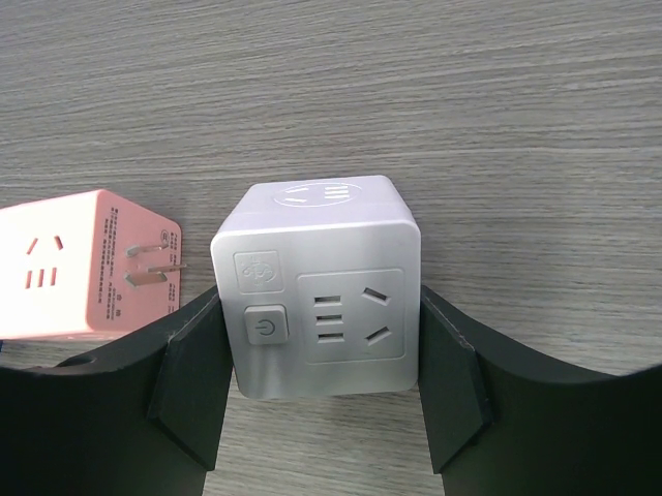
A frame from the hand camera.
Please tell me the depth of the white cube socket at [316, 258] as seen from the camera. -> 112mm.
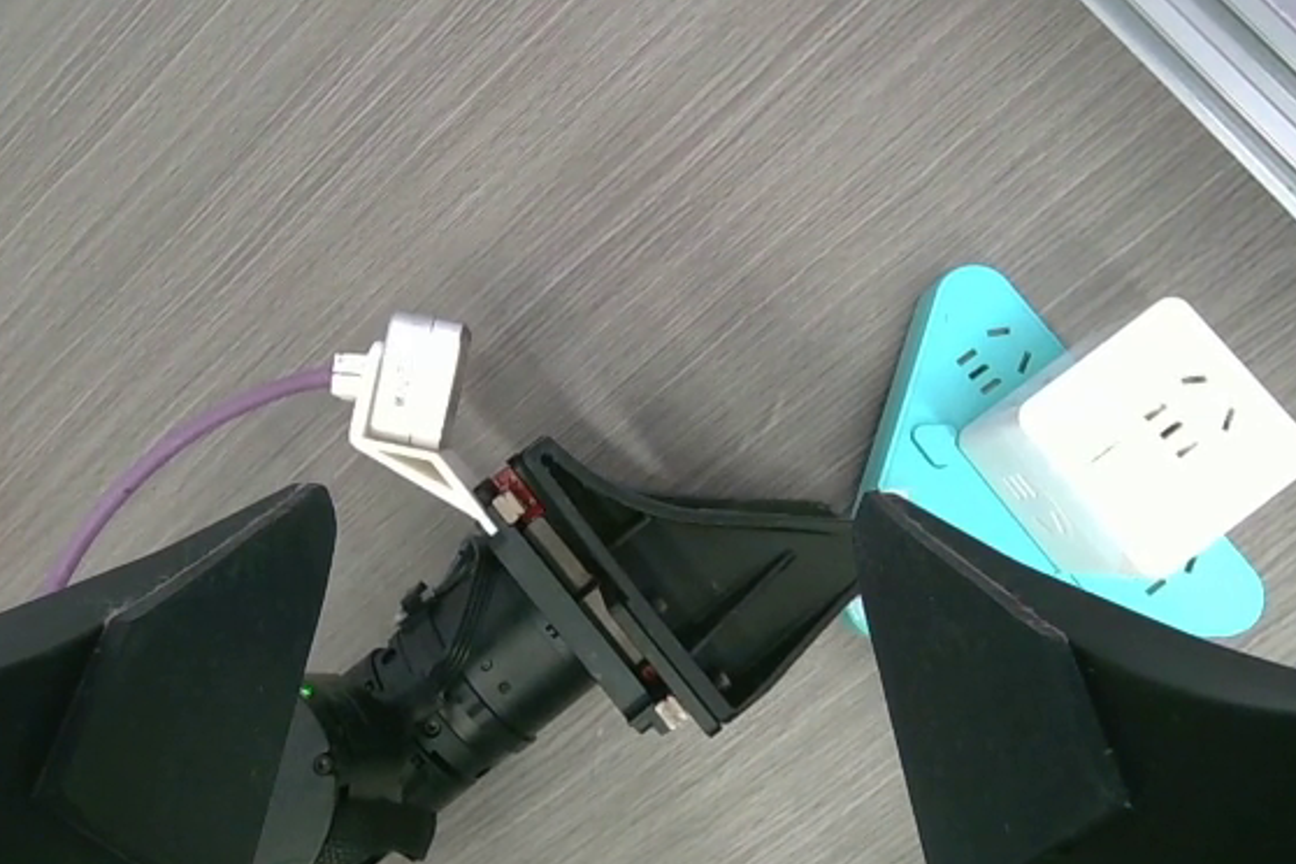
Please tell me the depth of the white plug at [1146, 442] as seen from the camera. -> 247mm.
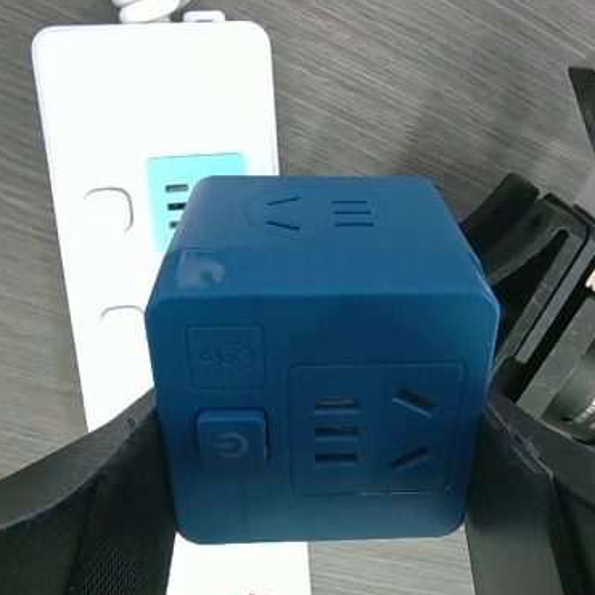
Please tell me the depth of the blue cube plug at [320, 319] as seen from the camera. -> 101mm.
